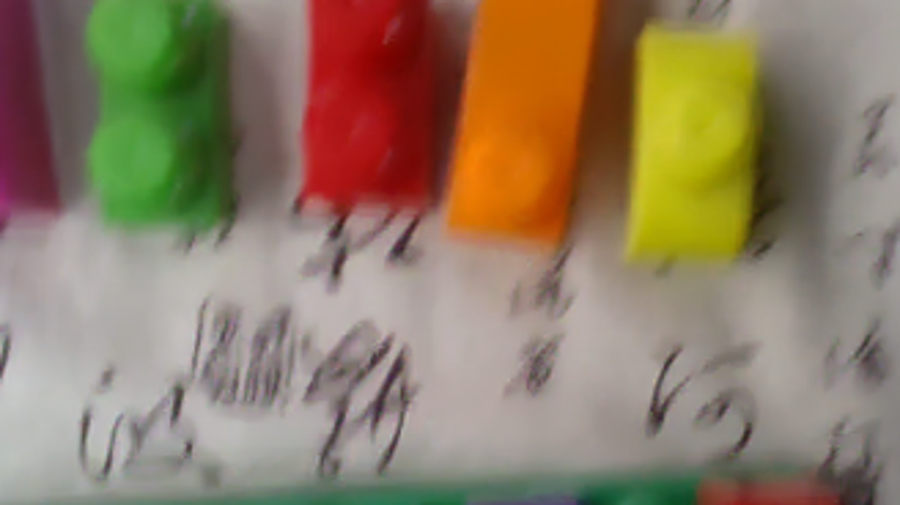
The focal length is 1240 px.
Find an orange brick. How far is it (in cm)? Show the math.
Pixel: (511, 182)
Opposite edges: (471, 58), (587, 76)
Size in the image = sqrt((587 - 471)^2 + (76 - 58)^2) = 117 px
Physical size ≈ 3.0 cm
Depth = focal length * physical size / size in the image = 1240 * 3.0 / 117 = 31.8 cm
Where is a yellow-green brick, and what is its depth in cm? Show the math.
Pixel: (695, 141)
Opposite edges: (689, 258), (701, 31)
Size in the image = sqrt((701 - 689)^2 + (258 - 31)^2) = 227 px
Physical size ≈ 6.1 cm
Depth = focal length * physical size / size in the image = 1240 * 6.1 / 227 = 33.3 cm
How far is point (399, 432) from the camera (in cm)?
35.3
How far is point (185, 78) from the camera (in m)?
0.324
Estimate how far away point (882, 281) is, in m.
0.363
